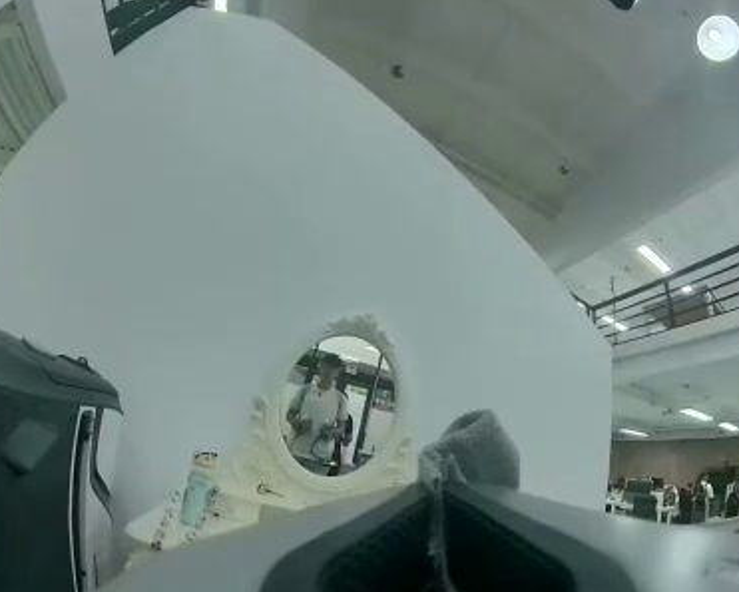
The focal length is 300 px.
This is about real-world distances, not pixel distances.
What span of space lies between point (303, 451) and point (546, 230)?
19.011 ft

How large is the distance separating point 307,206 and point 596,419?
2.029 metres

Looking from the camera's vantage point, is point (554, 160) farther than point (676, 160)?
Yes

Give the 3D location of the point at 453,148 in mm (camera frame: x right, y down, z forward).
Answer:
(1310, -2492, 4735)

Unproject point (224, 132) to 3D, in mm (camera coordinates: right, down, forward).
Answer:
(-762, -848, 1470)

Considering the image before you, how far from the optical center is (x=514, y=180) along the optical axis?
4.796 metres

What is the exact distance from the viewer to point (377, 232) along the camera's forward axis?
146.3 centimetres

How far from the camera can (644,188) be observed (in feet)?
10.632

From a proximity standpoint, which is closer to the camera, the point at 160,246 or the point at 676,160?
the point at 160,246

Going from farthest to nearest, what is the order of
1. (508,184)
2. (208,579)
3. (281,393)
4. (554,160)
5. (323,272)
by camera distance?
(508,184)
(554,160)
(323,272)
(281,393)
(208,579)

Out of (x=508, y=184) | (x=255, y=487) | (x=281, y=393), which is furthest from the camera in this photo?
(x=508, y=184)

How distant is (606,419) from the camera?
1444 mm

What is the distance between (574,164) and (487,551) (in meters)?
5.547

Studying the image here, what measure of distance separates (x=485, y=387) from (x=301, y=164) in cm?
141.7

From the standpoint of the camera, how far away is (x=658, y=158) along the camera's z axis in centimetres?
296.4

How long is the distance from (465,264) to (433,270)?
0.212 metres

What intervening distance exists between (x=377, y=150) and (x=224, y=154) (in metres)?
0.811

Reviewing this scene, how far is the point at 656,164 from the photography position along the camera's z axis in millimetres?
3016

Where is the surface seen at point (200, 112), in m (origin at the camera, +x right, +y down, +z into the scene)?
(-0.936, -1.004, 1.494)

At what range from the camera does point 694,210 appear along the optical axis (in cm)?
282.6

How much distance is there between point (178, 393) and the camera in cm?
98.7

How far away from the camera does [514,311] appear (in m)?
1.530

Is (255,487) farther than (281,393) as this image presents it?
No
